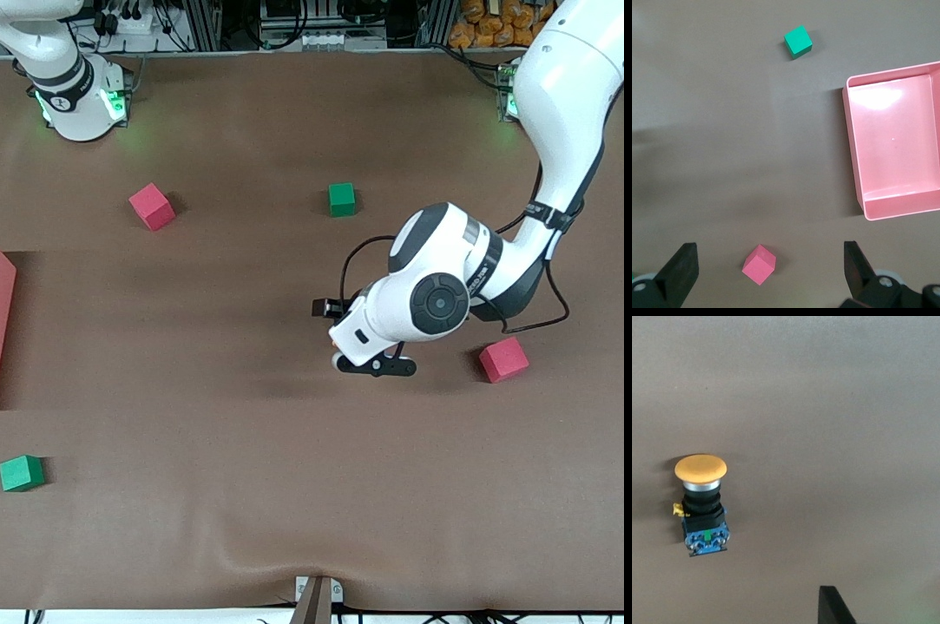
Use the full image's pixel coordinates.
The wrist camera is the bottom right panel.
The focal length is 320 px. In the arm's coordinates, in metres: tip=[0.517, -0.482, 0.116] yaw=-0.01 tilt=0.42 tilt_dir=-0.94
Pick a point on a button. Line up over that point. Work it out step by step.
Button: pixel (701, 503)
Spot straight below the gripper: (698, 514)
Gap right in the picture ≈ 0.003 m
Gap up in the picture ≈ 0.010 m
Picture right, in the arm's axes = (cos(yaw), sin(yaw)) = (cos(-0.01), sin(-0.01)) = (1.000, -0.010)
Picture up, in the arm's axes = (-sin(yaw), cos(yaw)) = (0.010, 1.000)
Move = gap right · picture right + gap up · picture up = 0.003 · (1.000, -0.010) + 0.010 · (0.010, 1.000) = (0.003, 0.010) m
New position = tip + move = (0.517, -0.482) + (0.003, 0.010) = (0.520, -0.472) m
Length of the move = √(0.003² + 0.010²) = 0.010 m
Already lined up (within 0.02 m)? 0.010 < 0.02, so yes
